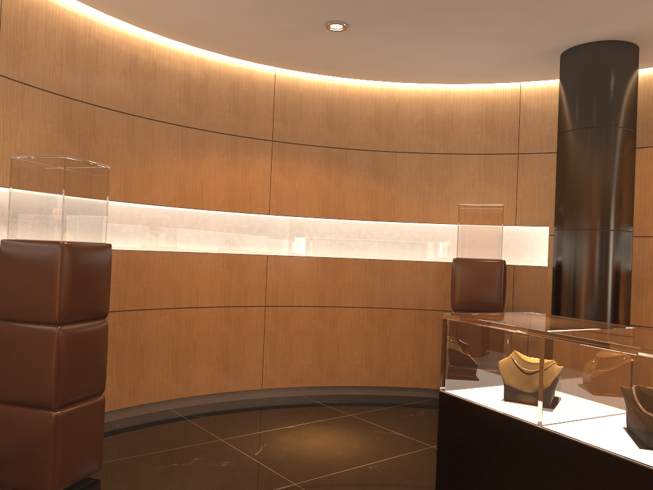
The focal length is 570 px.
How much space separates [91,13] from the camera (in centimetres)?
448

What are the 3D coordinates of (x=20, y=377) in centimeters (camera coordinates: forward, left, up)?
(329, 178, -77)

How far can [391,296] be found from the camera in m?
6.00

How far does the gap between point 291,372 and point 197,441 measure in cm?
157

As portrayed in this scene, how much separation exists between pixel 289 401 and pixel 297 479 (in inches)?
75.7

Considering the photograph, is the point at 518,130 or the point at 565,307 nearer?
the point at 565,307

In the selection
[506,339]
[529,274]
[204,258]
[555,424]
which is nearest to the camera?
[555,424]

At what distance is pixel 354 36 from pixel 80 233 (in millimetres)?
2738

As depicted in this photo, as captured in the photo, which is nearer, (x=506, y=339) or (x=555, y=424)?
(x=555, y=424)

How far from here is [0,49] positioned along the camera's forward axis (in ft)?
12.5

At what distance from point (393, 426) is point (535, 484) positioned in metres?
2.84

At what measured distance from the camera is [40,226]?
10.9 ft

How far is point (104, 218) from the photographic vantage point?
3644 mm

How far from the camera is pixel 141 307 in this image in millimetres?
4913

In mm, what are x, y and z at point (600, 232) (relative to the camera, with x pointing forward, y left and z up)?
(4566, -2211, 100)

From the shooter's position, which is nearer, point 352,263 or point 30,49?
point 30,49

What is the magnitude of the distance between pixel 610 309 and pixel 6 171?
4.64m

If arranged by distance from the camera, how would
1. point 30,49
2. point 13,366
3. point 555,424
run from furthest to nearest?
point 30,49 → point 13,366 → point 555,424

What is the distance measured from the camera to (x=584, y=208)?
4.62m

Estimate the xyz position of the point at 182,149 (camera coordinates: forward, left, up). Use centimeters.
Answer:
(517, 132, 87)

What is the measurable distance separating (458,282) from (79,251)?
3.23 m

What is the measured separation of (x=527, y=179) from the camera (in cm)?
580

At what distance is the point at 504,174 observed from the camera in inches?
232
